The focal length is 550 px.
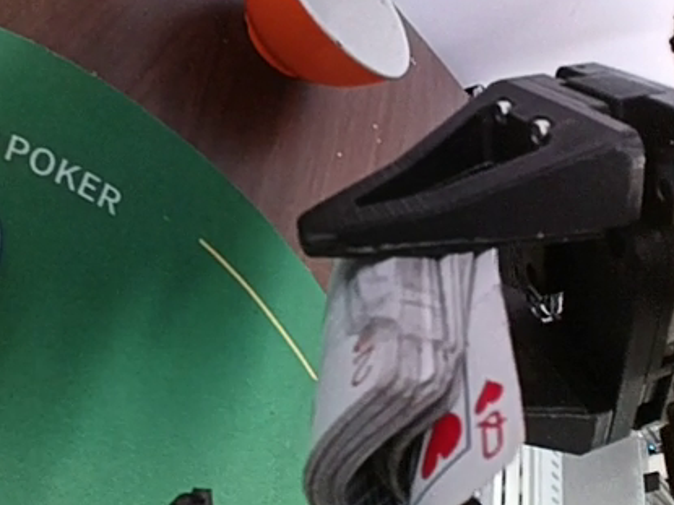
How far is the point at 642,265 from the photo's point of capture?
0.115 metres

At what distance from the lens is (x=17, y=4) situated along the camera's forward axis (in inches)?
6.99

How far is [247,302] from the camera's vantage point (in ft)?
0.735

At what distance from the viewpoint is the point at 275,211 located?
0.853ft

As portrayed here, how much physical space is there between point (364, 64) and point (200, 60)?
8.2 centimetres

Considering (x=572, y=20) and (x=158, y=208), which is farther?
(x=572, y=20)

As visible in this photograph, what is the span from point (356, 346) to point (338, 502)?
0.098 ft

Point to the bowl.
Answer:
(322, 4)

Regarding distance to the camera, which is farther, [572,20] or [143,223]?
[572,20]

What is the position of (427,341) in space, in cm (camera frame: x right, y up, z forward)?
(1.5, -1.5, 9.1)

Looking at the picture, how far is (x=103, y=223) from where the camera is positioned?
0.594 feet

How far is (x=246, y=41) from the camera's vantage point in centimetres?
29.0

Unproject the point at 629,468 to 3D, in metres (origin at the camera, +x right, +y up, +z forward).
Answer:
(0.392, -0.290, 0.624)

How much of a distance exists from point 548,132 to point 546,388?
71mm

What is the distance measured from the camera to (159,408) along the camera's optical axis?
175mm

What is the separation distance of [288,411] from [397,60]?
8.07 inches

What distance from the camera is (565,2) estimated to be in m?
0.521

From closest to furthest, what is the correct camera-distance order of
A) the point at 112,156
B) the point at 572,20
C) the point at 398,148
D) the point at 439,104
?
the point at 112,156
the point at 398,148
the point at 439,104
the point at 572,20
